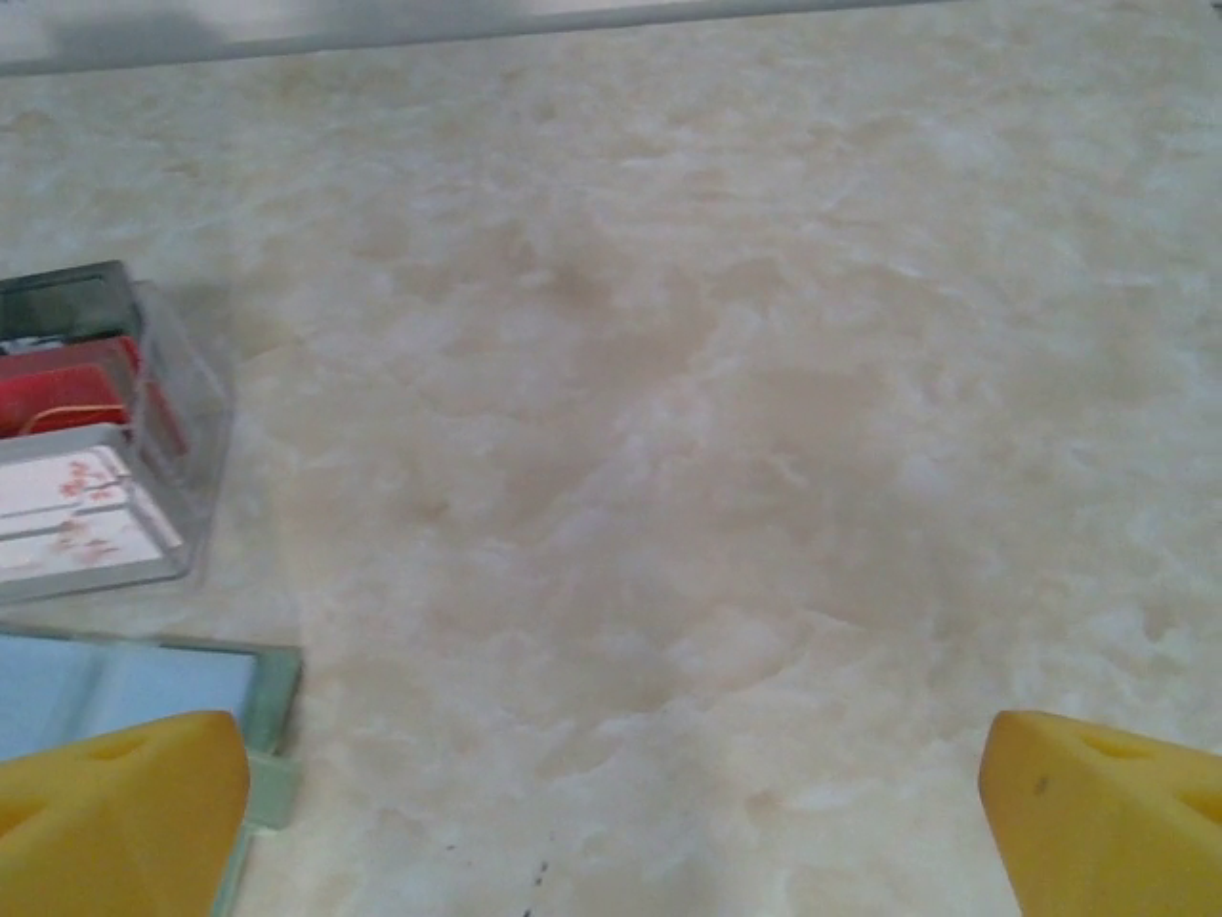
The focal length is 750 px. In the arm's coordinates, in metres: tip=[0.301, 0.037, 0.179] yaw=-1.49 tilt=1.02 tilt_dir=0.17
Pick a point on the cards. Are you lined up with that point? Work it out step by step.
Cards: pixel (67, 383)
Spot straight below the gripper: (690, 862)
Gap right in the image: about -0.224 m
Gap up in the image: about 0.161 m
Image right, in the arm's axes = (cos(yaw), sin(yaw)) = (cos(-1.49), sin(-1.49)) = (0.081, -0.997)
Image up, in the arm's axes = (-sin(yaw), cos(yaw)) = (0.997, 0.081)
Move = gap right * image right + gap up * image up = -0.224 * (0.081, -0.997) + 0.161 * (0.997, 0.081) = (0.142, 0.236) m
Target = tip + move = (0.301, 0.037) + (0.142, 0.236) = (0.443, 0.273) m
Distance to move = sqrt(0.142^2 + 0.236^2) = 0.275 m
Lined up (within 0.02 m)? 0.275 >= 0.02, so no
